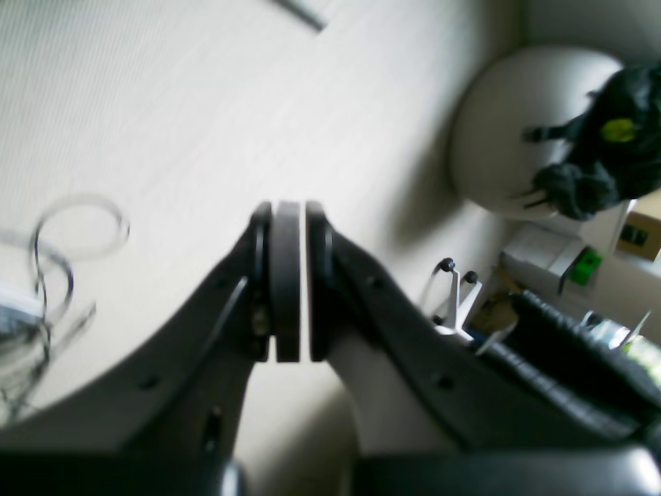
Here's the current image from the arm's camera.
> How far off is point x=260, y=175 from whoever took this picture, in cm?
87.8 centimetres.
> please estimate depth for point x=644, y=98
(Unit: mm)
1095 millimetres.
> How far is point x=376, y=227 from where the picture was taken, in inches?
51.9 inches.
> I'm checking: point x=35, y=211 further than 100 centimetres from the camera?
No.
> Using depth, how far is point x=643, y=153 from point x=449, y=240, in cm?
78.9 centimetres.
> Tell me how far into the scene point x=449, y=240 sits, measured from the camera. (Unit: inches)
70.3 inches.
